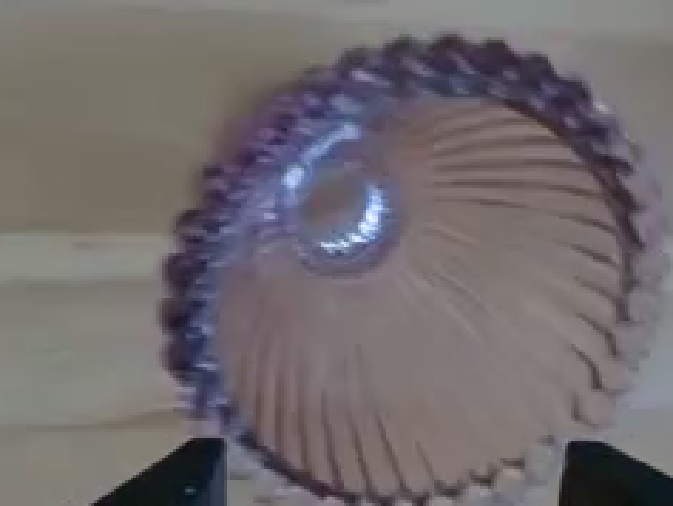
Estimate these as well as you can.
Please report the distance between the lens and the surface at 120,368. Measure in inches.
Approximately 8.2 in.
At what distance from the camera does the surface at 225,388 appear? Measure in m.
Approximately 0.123 m.
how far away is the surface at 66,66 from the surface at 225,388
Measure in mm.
Approximately 93 mm.
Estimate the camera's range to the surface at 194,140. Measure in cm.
Approximately 19.7 cm.
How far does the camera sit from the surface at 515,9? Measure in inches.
Approximately 8.0 in.
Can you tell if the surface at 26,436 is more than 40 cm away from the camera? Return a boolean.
False
